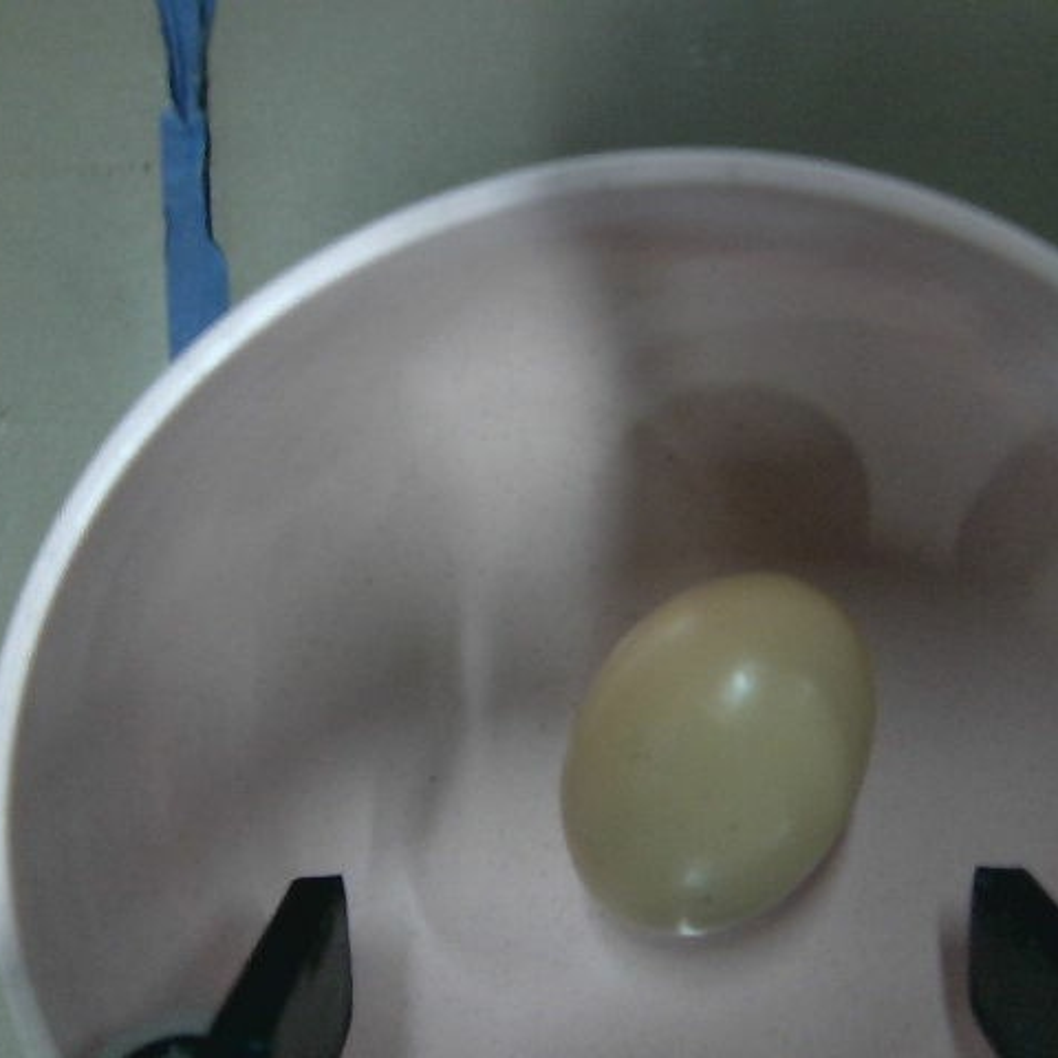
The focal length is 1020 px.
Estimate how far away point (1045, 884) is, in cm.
15.0
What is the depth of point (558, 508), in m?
0.169
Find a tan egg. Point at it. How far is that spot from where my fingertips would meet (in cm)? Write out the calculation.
Where the fingertips would meet: pixel (651, 899), depth ≈ 16.0 cm
Tan egg: pixel (726, 721), depth ≈ 14.6 cm
Ahead = object depth − fingertip depth = 14.6 − 16.0 = -1.4 cm
Right of the fingertips ≈ 1.0 cm
Down from the fingertips ≈ -3.0 cm
Total distance = √(ahead² + right² + down²) = √((-1.4)² + 1.0² + (-3.0)²) = 3.5 cm
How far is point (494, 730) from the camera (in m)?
0.176
